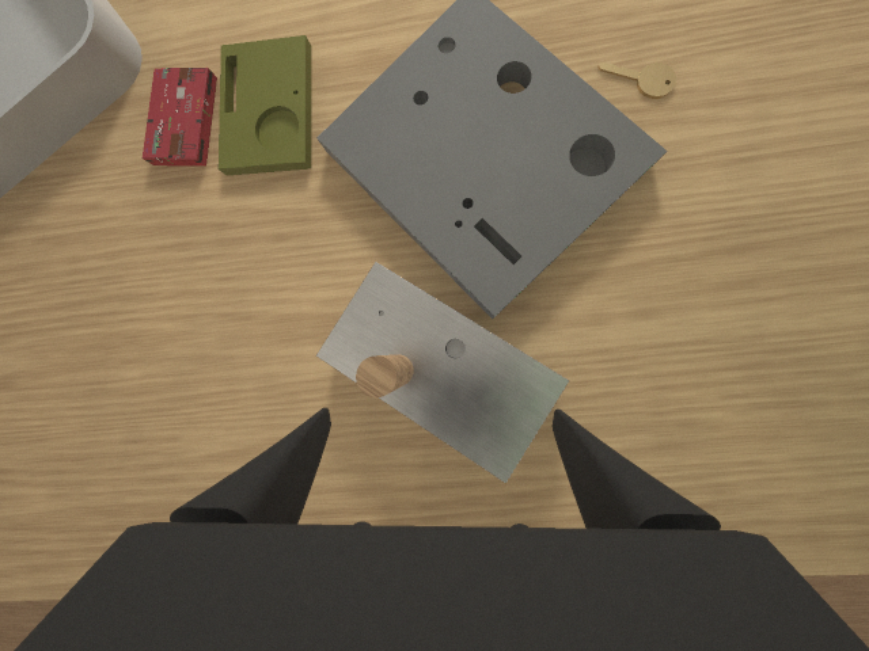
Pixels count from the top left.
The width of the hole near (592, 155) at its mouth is 0.03 m.
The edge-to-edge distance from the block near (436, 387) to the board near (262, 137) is 0.12 m.
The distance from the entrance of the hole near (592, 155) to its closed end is 0.02 m.
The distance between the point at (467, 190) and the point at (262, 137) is 0.19 m.
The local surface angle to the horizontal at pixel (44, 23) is 0 deg.
